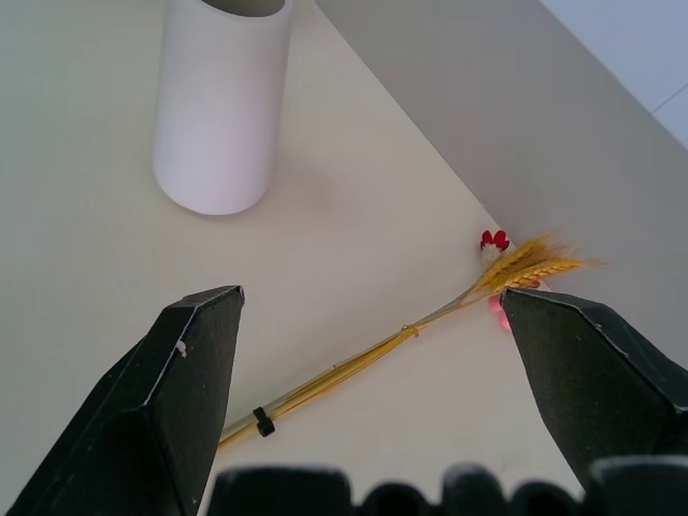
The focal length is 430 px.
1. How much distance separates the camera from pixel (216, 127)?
0.233m
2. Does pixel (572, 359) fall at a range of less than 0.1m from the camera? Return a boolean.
True
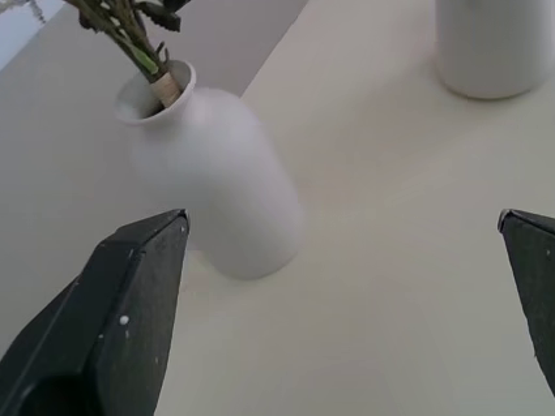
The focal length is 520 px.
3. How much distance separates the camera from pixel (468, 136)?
0.339m
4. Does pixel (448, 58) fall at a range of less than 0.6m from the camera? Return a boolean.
True
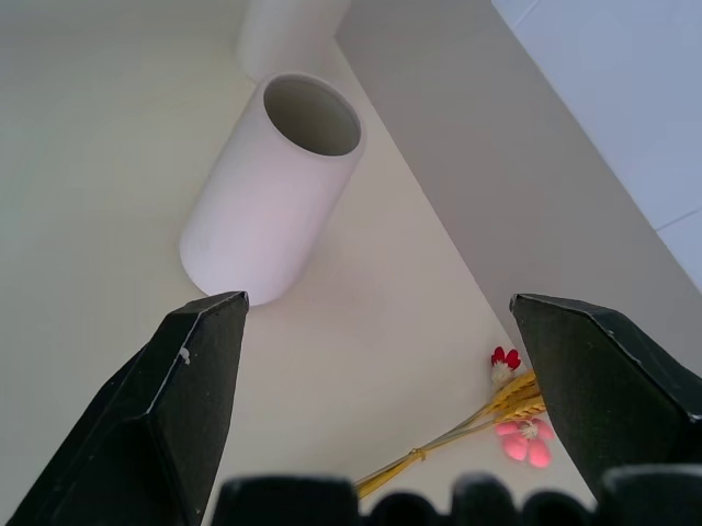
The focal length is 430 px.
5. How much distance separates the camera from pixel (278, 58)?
0.373m
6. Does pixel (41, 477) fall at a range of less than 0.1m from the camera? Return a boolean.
True
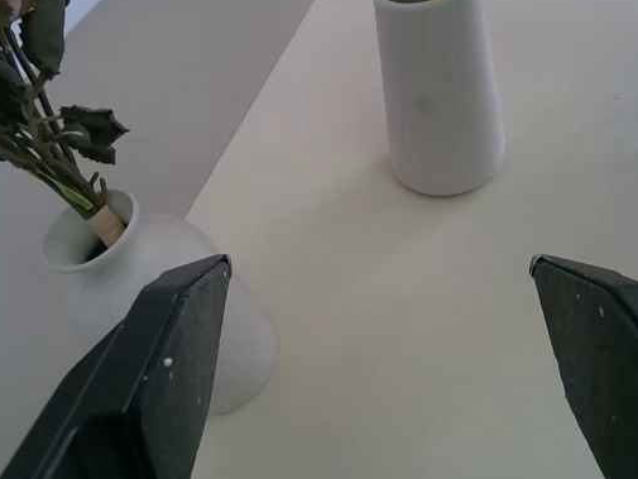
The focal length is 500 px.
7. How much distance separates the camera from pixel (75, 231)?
0.228m
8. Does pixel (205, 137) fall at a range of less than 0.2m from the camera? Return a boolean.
False
